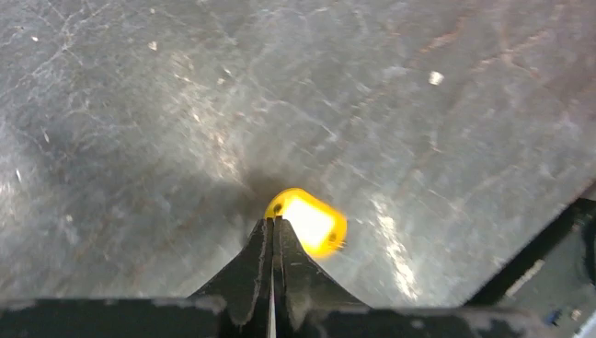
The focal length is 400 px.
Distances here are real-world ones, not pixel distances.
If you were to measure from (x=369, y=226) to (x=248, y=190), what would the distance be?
0.071 metres

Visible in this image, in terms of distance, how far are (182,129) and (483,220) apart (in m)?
0.197

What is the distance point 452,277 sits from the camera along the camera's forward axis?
249 mm

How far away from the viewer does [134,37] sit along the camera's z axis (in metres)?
0.127

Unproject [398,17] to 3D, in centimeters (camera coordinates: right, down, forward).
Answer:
(4.5, -6.8, 18.1)

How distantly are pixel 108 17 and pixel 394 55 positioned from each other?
0.121m

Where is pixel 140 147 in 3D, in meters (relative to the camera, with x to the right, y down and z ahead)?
(-0.055, -0.007, 0.135)

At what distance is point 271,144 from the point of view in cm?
16.2

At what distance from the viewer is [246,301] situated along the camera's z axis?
7.5 cm

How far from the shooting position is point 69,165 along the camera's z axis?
124 millimetres

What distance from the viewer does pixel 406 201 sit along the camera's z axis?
0.211 metres

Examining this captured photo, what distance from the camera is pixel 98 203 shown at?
0.432ft

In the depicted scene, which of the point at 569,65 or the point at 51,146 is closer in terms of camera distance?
the point at 51,146

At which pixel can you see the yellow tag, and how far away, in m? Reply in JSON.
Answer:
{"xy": [311, 222], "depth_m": 0.165}

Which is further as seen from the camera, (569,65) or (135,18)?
(569,65)

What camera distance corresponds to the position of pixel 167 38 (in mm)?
132

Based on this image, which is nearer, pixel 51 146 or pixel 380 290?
pixel 51 146

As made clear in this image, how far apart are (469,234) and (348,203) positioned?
10.2cm
